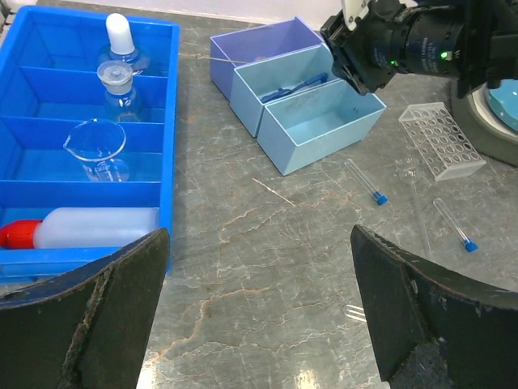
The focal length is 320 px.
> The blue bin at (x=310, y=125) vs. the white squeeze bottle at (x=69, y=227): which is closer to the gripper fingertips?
The white squeeze bottle
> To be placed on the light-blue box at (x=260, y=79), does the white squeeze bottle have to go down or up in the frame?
Up
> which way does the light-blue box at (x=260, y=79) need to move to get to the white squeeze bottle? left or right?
Left
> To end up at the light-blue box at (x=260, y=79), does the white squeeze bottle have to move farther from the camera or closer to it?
Farther
